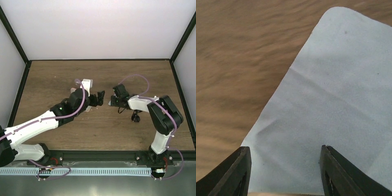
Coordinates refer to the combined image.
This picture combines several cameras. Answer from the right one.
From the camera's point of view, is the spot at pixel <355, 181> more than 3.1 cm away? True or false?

true

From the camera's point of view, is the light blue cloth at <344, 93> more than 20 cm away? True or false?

false

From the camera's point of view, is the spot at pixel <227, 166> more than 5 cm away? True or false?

true

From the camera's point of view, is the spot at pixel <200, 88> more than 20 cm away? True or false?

false

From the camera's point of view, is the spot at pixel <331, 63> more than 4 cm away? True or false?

true

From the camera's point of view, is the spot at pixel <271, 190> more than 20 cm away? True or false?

false

